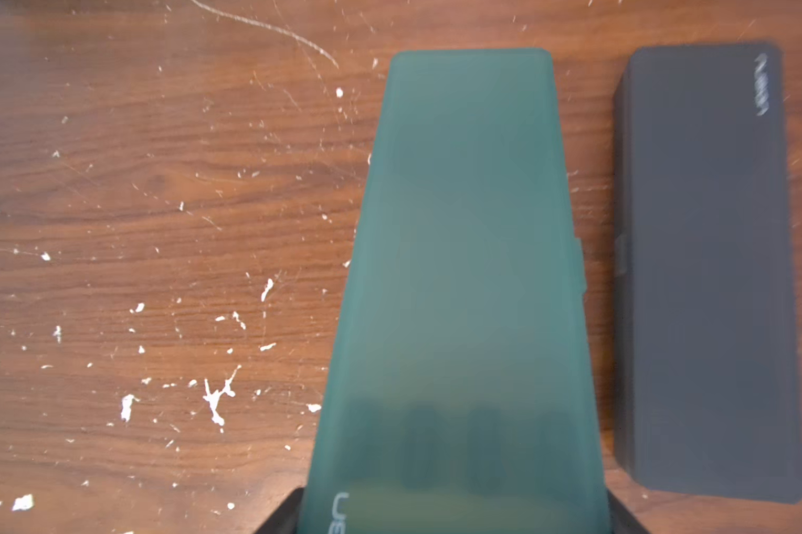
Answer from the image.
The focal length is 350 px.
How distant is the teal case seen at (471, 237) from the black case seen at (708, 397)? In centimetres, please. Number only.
13.2
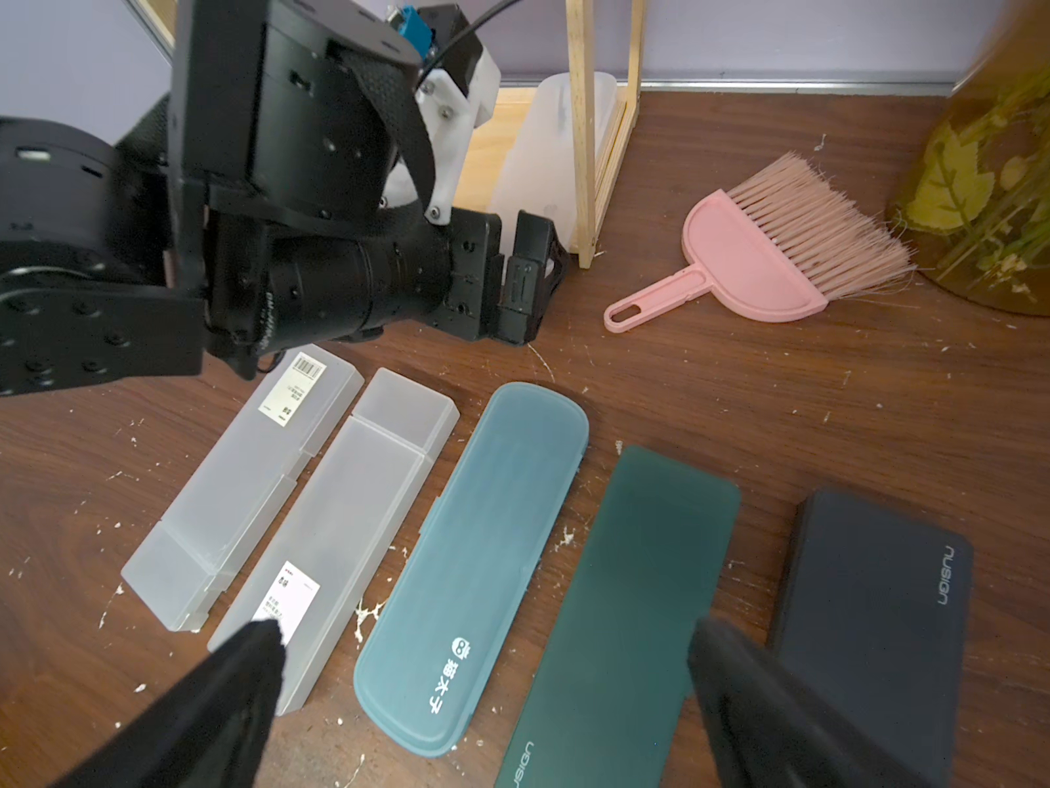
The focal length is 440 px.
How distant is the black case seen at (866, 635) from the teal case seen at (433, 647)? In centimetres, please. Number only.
22.4
